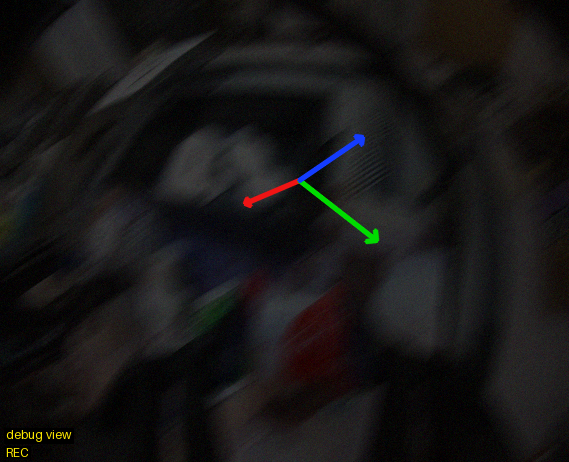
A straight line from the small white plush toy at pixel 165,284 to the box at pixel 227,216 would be 7.4cm long.
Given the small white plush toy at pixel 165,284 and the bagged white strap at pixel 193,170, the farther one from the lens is the bagged white strap.
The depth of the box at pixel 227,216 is 12.1cm.
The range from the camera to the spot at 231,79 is 100.0cm.
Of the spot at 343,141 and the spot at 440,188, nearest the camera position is the spot at 440,188.
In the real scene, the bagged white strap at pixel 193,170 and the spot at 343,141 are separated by 70.4cm, point to point.
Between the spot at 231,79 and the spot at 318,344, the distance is 145.1cm.
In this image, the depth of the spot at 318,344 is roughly 9.4cm.
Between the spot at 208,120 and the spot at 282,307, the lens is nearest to the spot at 282,307.
